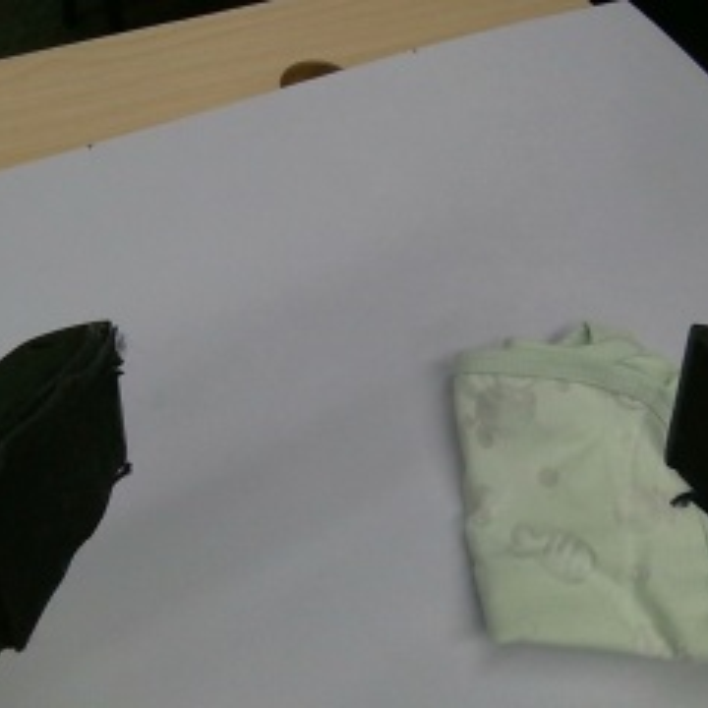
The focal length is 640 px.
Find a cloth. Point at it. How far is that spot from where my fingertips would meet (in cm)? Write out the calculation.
Where the fingertips would meet: pixel (414, 365), depth ≈ 11.2 cm
Cloth: pixel (612, 567), depth ≈ 24.9 cm
Ahead = object depth − fingertip depth = 24.9 − 11.2 = 13.7 cm
Right of the fingertips ≈ 9.0 cm
Down from the fingertips ≈ 8.1 cm
Distance = √(ahead² + right² + down²) = √(13.7² + 9.0² + 8.1²) = 18.3 cm
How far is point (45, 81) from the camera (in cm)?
34.3
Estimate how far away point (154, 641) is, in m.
0.225
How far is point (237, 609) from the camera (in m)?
0.235
